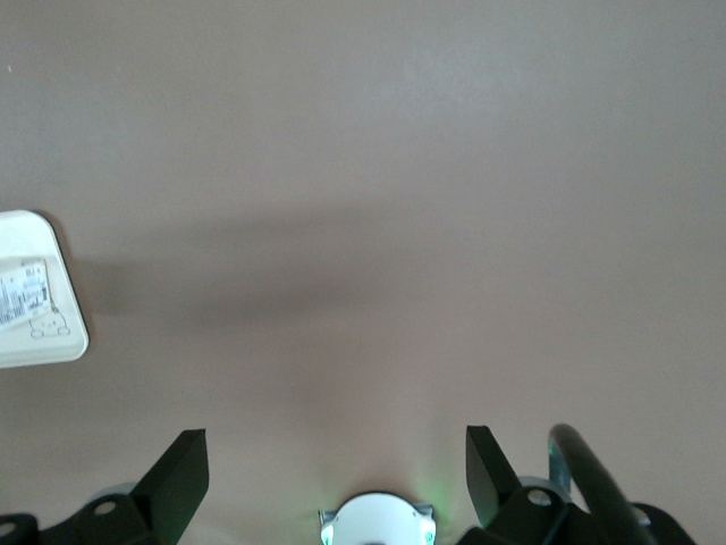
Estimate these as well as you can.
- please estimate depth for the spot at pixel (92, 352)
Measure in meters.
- It's roughly 0.646 m from the lens.
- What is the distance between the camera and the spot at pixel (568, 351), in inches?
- 24.6 in or so.
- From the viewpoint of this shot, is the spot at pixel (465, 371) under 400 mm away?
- No.
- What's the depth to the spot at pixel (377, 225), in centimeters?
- Looks like 58.0 cm.
